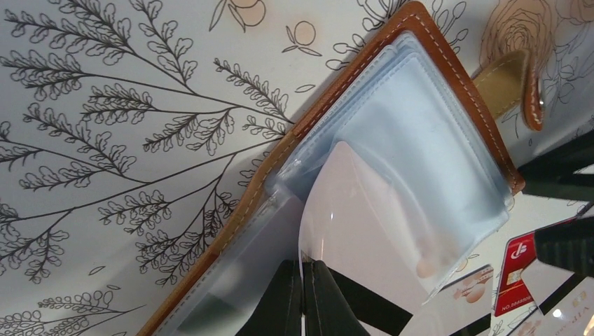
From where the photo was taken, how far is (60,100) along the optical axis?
0.248ft

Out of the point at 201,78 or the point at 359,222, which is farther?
the point at 359,222

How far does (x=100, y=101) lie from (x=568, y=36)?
0.17 metres

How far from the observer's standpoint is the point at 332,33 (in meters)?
0.09

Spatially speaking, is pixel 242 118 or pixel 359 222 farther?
pixel 359 222

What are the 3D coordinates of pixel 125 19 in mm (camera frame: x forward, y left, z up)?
(75, 43, 37)

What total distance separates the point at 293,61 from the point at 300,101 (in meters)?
0.01

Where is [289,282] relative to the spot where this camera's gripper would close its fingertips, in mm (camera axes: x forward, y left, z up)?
(-19, 4, 5)

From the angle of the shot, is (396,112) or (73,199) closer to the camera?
(73,199)

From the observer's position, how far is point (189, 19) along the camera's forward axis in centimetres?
7.9

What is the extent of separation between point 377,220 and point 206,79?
80mm

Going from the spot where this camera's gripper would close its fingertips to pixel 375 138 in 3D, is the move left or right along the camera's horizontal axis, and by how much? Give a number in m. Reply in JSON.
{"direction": "right", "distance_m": 0.026}

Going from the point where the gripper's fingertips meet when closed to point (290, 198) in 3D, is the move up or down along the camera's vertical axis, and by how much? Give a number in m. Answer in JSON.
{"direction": "up", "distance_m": 0.024}

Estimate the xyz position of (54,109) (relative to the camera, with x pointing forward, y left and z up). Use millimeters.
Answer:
(76, 62, 15)

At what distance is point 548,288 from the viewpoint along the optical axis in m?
0.18

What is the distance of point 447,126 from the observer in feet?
0.38

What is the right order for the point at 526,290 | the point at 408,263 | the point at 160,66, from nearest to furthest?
1. the point at 160,66
2. the point at 408,263
3. the point at 526,290

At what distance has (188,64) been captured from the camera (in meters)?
0.08

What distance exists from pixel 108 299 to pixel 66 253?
0.02 meters

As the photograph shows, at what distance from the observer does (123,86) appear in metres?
0.08

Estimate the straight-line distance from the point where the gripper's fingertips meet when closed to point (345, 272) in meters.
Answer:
0.03

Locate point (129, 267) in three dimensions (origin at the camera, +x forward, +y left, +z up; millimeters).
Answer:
(95, 53, -32)

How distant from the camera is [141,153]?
86mm

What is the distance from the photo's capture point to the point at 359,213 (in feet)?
0.38

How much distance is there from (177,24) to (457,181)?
11.8cm

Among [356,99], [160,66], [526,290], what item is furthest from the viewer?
[526,290]
